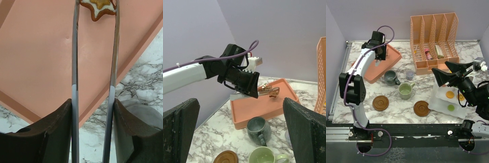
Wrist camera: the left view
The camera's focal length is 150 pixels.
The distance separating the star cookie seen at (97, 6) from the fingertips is 11.9 cm.
